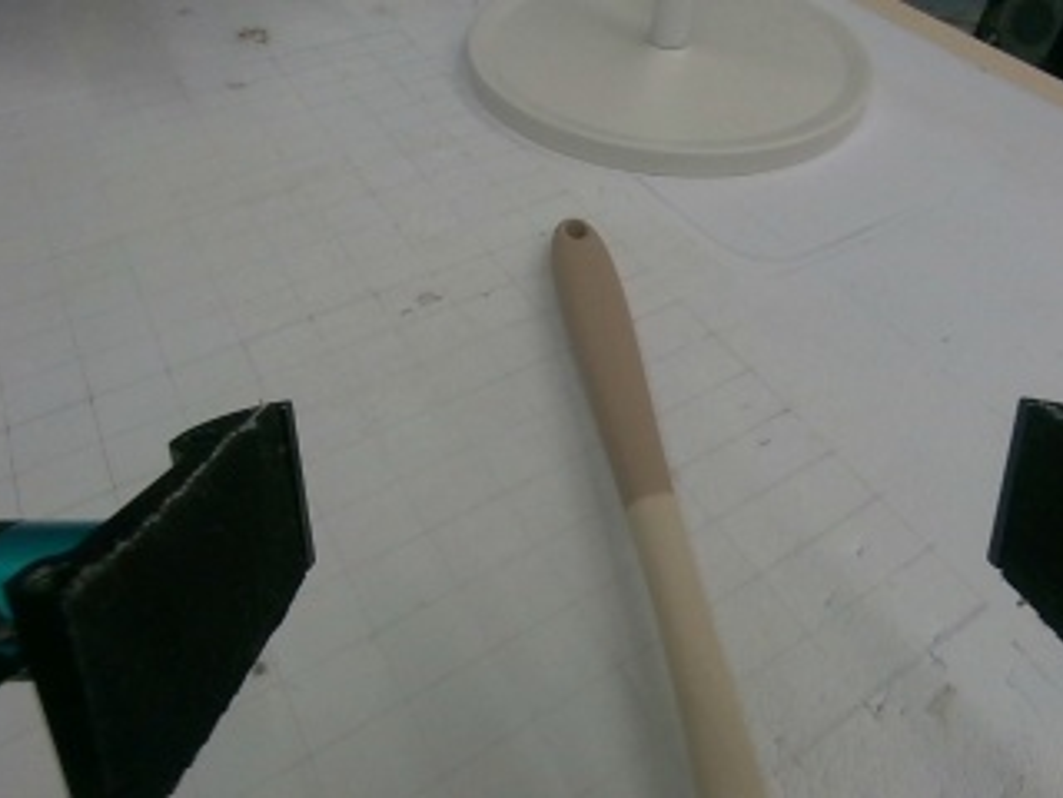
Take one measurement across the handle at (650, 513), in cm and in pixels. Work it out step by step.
Physical span ≈ 1.5 cm
Opposite edges: (629, 519), (680, 505)
Span in pixels = sqrt((680 - 629)^2 + (519 - 505)^2) = 53 px
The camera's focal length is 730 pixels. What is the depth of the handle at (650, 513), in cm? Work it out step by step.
Depth = focal length * physical span / span in pixels = 730 * 1.5 / 53 = 20.7 cm
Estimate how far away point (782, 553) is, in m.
0.20
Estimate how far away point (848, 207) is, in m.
0.31
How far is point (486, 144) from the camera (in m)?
0.33
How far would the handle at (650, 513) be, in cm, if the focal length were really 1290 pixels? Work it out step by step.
Depth = focal length * physical span / span in pixels = 1290 * 1.5 / 53 = 36.5 cm
